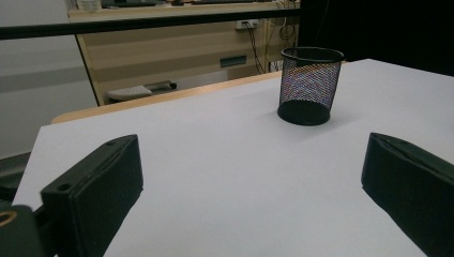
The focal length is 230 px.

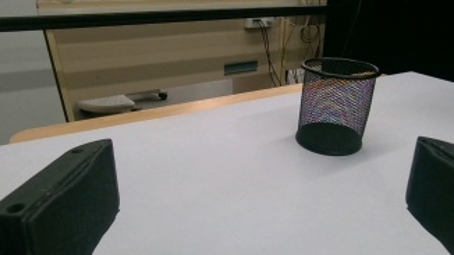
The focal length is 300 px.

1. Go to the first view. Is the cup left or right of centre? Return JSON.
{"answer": "right"}
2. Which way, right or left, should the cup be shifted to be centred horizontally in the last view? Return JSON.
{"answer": "left"}
